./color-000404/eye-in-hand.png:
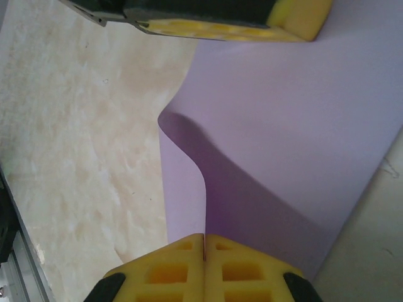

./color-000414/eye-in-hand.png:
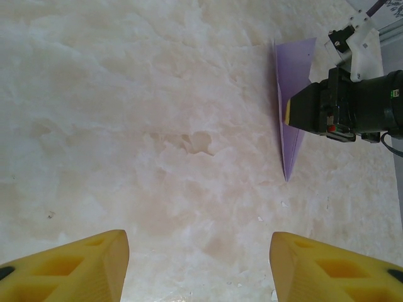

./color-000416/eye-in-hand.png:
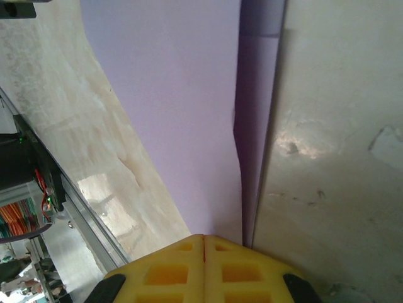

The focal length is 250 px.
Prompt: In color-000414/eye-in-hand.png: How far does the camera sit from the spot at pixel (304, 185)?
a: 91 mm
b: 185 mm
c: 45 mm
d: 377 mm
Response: d: 377 mm

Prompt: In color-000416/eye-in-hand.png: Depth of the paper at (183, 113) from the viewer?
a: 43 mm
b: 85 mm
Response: b: 85 mm

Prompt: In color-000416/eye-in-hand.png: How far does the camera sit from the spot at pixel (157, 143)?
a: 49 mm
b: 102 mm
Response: b: 102 mm

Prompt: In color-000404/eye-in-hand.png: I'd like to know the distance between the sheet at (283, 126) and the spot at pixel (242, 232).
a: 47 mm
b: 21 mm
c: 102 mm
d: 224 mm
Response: a: 47 mm

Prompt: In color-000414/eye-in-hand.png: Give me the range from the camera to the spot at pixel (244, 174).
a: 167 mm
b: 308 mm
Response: b: 308 mm

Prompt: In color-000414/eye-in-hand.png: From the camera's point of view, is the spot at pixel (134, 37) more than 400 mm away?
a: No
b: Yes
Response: a: No

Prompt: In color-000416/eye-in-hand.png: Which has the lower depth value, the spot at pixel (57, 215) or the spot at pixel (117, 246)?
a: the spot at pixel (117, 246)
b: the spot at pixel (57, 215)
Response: a: the spot at pixel (117, 246)

